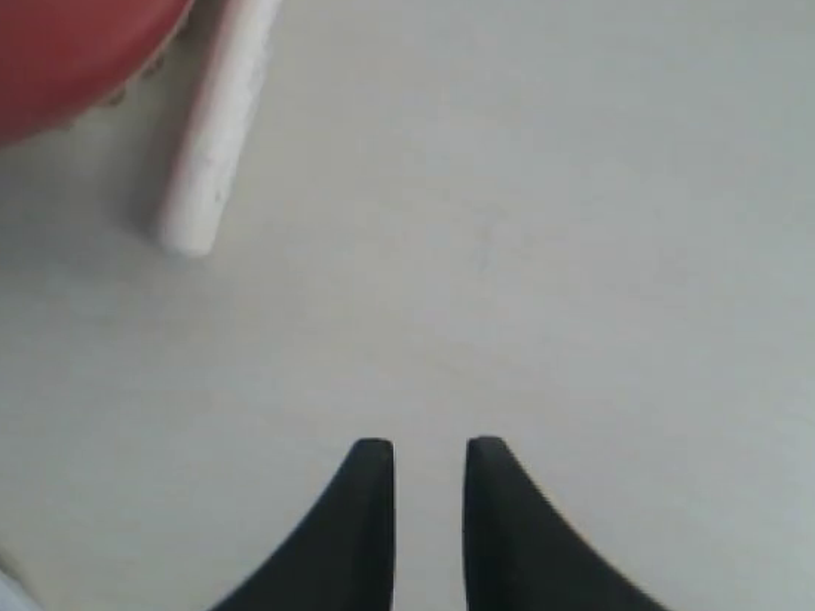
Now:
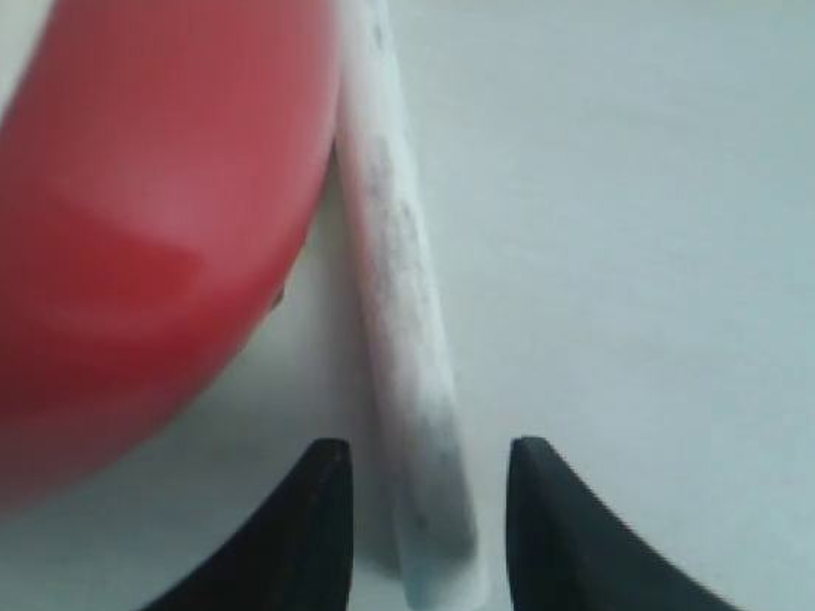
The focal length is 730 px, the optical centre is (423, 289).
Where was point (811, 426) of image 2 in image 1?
[603, 143]
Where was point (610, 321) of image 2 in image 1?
[460, 53]
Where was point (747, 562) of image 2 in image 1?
[544, 242]
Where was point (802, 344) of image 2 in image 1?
[605, 79]
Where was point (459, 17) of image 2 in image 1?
out of view
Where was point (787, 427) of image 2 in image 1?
[585, 143]
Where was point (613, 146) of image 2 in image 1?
out of view
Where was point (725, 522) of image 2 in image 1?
[531, 212]
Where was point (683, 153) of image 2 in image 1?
out of view
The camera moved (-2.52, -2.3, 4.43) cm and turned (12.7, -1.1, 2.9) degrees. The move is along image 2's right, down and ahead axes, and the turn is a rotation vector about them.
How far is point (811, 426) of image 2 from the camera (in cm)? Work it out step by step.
In image 1: (603, 143)
Lens distortion: small
With the camera's turn undone = (603, 143) rotated by (-12.7, 1.1, -2.9) degrees = (611, 297)
Disparity in x = 611 − 811 = -200 px
Pixels from centre = 611 − 423 = 188 px
Depth = (focal length × move right − pixels from centre × move ahead) / disparity = (730 × (-2.52) − 188 × 4.43) / (-200) = (-1839.6 − 832.84) / (-200) = -2672.44 / (-200) = 13.4 cm
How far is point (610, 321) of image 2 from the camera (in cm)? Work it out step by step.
In image 1: (460, 53)
Lens distortion: small
With the camera's turn undone = (460, 53) rotated by (-12.7, 1.1, -2.9) degrees = (465, 220)
Disparity in x = 465 − 610 = -145 px
Pixels from centre = 465 − 423 = 42 px
Depth = (focal length × move right − pixels from centre × move ahead) / disparity = (730 × (-2.52) − 42 × 4.43) / (-145) = (-1839.6 − 186.06) / (-145) = -2025.66 / (-145) = 14.0 cm
